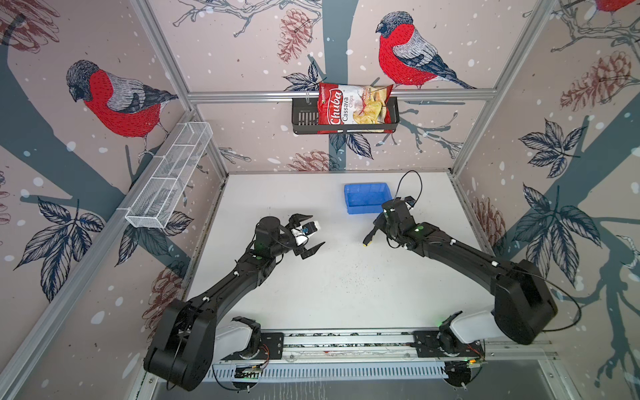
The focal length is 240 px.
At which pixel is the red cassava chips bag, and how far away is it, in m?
(339, 104), 0.892 m
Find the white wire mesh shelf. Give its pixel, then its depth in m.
(157, 201), 0.725 m
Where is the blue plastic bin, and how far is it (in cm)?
(361, 199), 110.6 cm
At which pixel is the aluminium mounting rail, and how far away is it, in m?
(301, 346), 0.758 m
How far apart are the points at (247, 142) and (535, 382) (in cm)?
134.0
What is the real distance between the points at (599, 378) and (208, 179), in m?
1.471
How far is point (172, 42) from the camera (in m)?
0.811
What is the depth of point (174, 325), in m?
0.422
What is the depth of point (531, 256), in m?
0.814
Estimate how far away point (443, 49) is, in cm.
85.6
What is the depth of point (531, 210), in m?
0.802
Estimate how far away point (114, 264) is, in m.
0.649
